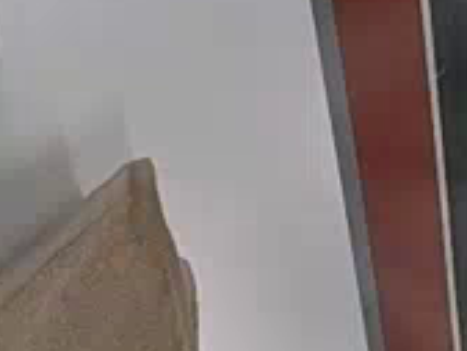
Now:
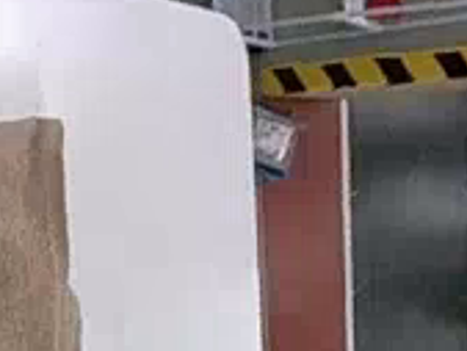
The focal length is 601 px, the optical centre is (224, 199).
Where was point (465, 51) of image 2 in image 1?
out of view
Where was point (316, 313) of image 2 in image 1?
[398, 101]
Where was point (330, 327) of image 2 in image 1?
[414, 114]
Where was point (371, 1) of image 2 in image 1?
out of view
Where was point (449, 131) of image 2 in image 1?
out of view
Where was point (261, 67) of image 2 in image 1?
out of view
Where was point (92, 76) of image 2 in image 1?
out of view
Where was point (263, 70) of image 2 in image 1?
out of view
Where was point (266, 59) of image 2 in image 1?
out of view
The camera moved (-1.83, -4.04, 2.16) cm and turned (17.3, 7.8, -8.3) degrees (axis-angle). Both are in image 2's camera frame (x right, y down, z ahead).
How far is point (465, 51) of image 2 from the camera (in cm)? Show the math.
Match in image 1: out of view, so can't triangulate
Depth by eye ≈ 183.6 cm
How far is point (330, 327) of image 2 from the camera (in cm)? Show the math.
Match in image 1: (414, 114)
Lens distortion: small
Without the rotation = (414, 114) rotated by (-17.3, -7.8, 8.3) degrees = (325, 318)
Disparity in y = 318 - 327 = -9 px, too small to triangulate
Depth by eye ≈ 293.1 cm
